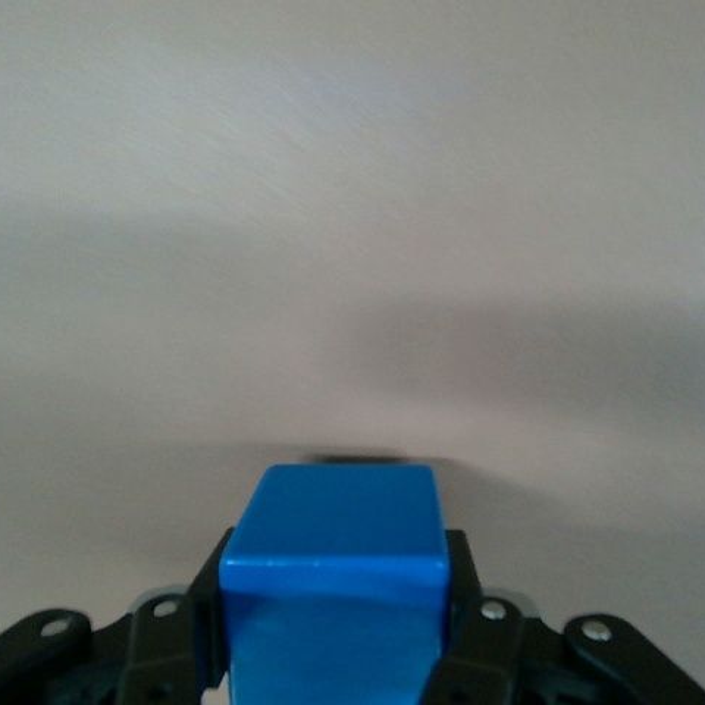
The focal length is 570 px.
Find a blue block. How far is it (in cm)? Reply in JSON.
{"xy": [335, 557], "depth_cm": 12.5}
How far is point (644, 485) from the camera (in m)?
0.175
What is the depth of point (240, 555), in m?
0.125
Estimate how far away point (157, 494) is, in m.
0.192
